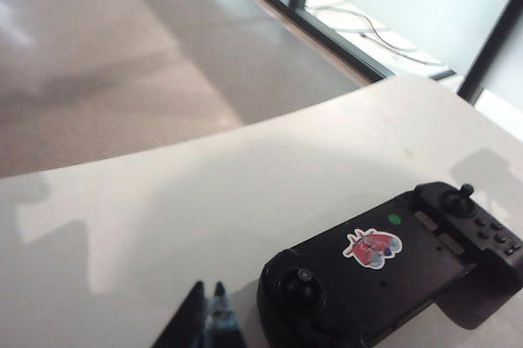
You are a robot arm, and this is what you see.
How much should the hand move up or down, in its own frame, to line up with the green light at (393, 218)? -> down 0.153 metres
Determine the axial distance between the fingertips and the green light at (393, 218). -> approximately 0.208 metres
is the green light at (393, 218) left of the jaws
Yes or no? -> no
